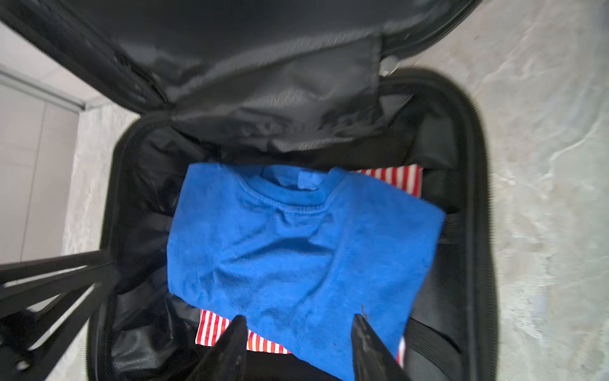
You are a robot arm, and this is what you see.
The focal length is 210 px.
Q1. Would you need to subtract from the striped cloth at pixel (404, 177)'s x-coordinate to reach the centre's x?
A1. Yes

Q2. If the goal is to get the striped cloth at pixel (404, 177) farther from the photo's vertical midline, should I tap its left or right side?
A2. Left

